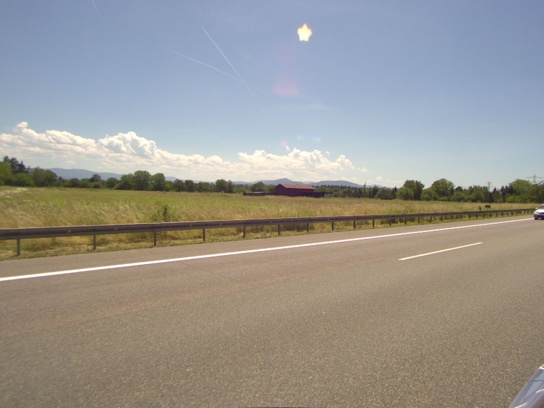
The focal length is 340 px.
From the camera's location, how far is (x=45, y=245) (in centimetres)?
1176

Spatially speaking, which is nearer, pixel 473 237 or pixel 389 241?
pixel 389 241

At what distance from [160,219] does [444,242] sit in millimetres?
11333

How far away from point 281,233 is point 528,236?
10677 millimetres

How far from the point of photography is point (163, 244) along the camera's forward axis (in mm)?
11847

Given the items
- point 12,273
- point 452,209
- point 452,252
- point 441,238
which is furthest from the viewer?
point 452,209

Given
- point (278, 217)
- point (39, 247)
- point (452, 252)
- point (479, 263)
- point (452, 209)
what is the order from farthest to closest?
point (452, 209)
point (278, 217)
point (39, 247)
point (452, 252)
point (479, 263)

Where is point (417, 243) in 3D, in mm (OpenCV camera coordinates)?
(5266, 1370, 12110)

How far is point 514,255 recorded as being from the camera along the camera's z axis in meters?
9.18

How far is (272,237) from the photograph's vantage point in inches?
558

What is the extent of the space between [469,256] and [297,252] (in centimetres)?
475

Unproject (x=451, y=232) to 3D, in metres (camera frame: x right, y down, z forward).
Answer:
(8.62, 1.33, 16.03)

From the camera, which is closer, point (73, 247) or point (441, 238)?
point (73, 247)

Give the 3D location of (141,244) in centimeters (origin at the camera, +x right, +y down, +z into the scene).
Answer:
(-475, 142, 1247)

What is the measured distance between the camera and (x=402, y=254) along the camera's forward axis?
9.50m

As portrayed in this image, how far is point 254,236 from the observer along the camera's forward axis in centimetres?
1425

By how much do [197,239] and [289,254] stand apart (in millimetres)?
5513

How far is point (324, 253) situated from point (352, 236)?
5.24m

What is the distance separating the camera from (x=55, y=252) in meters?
9.86

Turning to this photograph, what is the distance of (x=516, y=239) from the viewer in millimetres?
13313

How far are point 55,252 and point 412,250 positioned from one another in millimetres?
10720

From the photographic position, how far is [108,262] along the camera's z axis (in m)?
8.49

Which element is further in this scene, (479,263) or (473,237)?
(473,237)
